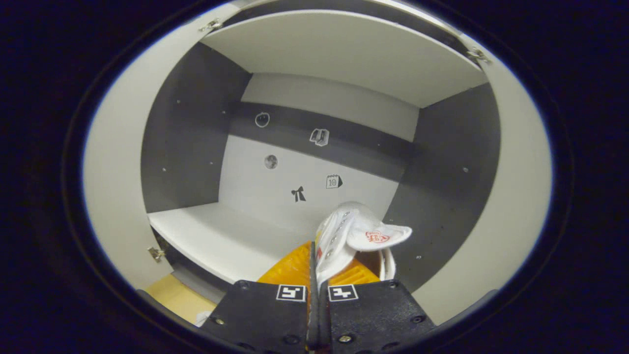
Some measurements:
**How far into the scene is the point at 293,76, counting from the camera, in centimeters?**
Roughly 34.2 cm from the viewpoint.

**Calculate the distance from the point at 433,127 to the point at 282,184. I need it in centimeters.**
approx 39.6 cm

**Distance from the point at 335,268 to the point at 311,183, in centimeters?**
Close to 31.0 cm.

**depth check: the point at 433,127 beyond the point at 283,133? (yes/no)**
no

**quick q: the point at 335,268 farther from cam than the point at 282,184? (yes/no)**
no

**If I'm looking through this camera, how far away is the point at 311,183, in centimeters?**
39.8 cm.

